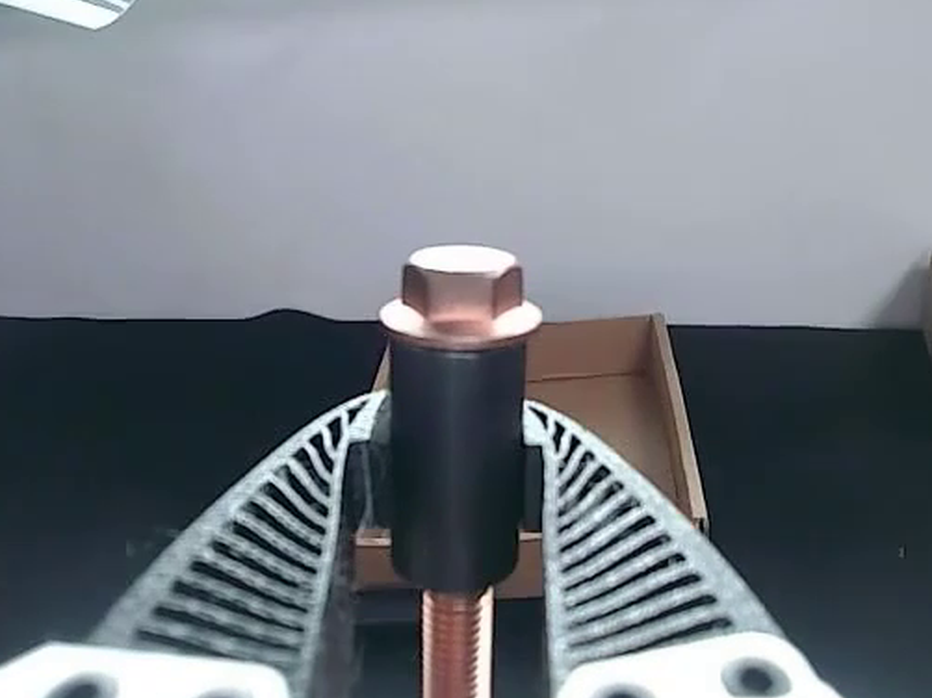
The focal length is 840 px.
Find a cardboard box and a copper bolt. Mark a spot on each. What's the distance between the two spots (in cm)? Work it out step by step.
Cardboard box: pixel (600, 370), depth ≈ 48.4 cm
Copper bolt: pixel (455, 620), depth ≈ 13.1 cm
Difference across the image ≈ 7.5 cm
Depth difference = 48.4 - 13.1 = 35.3 cm
Total distance = √(difference across the image² + depth difference²) = √(7.5² + 35.3²) = 36.1 cm
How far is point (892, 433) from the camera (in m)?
0.423
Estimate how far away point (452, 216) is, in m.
0.521
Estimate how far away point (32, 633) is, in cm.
39.6
